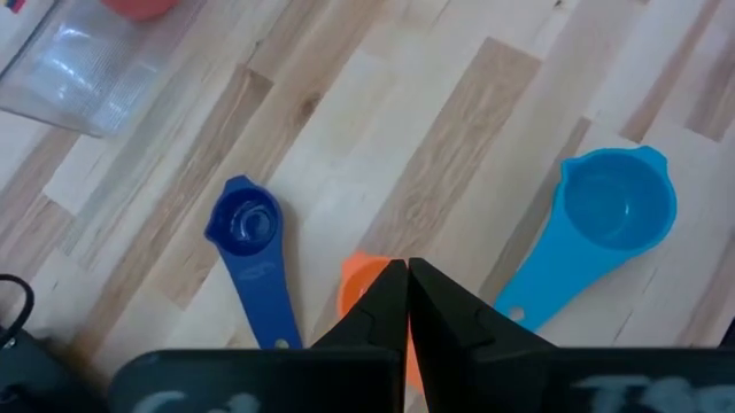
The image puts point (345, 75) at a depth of 30.4 cm.
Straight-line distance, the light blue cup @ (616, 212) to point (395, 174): 15.5 cm.
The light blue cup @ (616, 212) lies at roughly 25.2 cm from the camera.
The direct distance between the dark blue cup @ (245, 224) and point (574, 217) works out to 24.0 cm.
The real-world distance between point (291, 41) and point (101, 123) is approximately 18.5 cm.
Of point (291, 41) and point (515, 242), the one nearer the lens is point (515, 242).
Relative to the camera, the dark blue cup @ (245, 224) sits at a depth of 28.7 cm.
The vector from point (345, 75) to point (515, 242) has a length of 18.6 cm.
